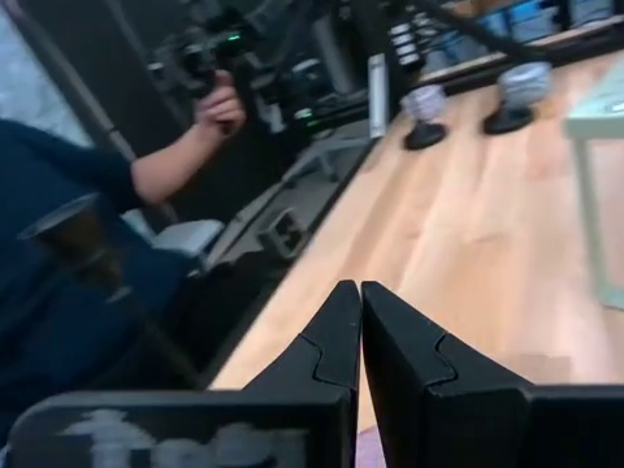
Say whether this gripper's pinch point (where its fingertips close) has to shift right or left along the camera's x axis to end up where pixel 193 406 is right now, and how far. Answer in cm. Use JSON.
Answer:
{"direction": "left", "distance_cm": 2.4}

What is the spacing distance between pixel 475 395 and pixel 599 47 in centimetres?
72.6

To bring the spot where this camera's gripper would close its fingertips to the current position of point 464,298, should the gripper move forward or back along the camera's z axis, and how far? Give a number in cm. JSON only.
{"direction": "forward", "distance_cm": 21.9}

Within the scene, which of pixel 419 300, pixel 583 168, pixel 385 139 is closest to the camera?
pixel 583 168

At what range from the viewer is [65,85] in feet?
7.138

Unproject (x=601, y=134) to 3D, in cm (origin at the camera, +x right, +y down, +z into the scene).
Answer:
(13.8, -4.7, 19.6)

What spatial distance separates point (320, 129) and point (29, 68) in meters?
1.828

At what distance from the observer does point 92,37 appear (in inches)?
90.57

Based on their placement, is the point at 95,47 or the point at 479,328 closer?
the point at 479,328

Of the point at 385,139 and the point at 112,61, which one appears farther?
the point at 112,61

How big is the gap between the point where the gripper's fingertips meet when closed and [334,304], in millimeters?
21

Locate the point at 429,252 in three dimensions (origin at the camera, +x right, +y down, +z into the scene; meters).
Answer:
(0.110, 0.018, 0.394)

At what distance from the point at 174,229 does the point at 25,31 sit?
176.0cm

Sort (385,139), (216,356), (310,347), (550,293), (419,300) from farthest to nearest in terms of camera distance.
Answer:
(385,139), (216,356), (419,300), (550,293), (310,347)

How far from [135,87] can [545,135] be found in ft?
8.210

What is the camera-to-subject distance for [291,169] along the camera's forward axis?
11.247 feet

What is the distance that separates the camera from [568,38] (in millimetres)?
642

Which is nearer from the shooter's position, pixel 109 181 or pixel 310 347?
pixel 310 347

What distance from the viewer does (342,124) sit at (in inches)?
34.14

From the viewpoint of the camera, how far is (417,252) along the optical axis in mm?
401

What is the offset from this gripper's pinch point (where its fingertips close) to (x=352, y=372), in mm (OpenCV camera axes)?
(-9, 2, -45)

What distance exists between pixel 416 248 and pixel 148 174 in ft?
1.701

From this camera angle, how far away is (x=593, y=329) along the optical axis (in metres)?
0.257

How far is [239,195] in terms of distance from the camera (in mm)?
3087

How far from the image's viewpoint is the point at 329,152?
3.291 metres

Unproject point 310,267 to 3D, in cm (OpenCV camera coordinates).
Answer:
(-0.2, 3.6, 46.4)

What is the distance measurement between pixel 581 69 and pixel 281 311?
53.5 cm
